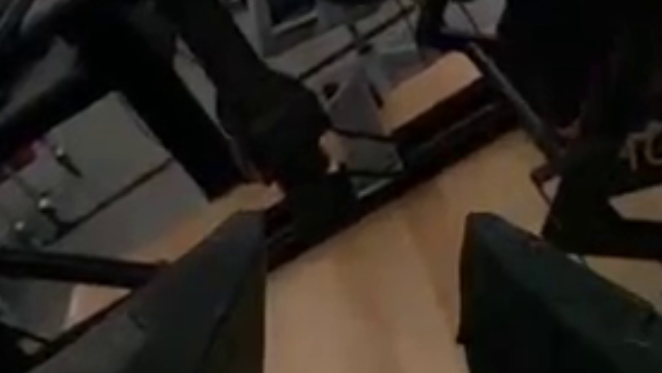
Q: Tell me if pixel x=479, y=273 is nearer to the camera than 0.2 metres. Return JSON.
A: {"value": true}
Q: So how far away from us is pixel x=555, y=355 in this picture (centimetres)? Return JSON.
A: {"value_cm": 7.8}
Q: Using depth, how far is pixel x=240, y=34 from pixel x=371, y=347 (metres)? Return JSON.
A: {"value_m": 0.269}
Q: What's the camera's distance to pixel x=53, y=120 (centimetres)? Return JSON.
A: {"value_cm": 92.0}
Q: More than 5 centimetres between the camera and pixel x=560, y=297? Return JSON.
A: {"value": true}
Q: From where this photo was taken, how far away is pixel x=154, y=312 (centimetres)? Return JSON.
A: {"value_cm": 7.4}
